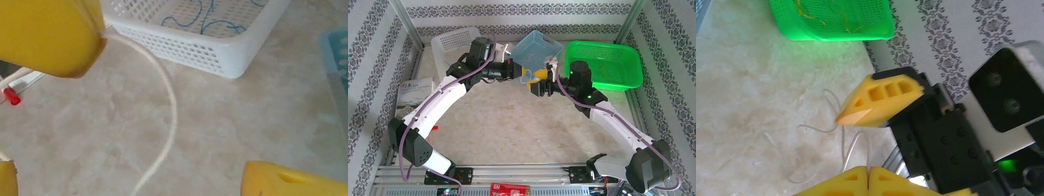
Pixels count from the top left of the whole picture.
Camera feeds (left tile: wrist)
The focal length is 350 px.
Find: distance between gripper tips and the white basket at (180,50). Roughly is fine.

38 cm

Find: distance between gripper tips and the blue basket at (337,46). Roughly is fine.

36 cm

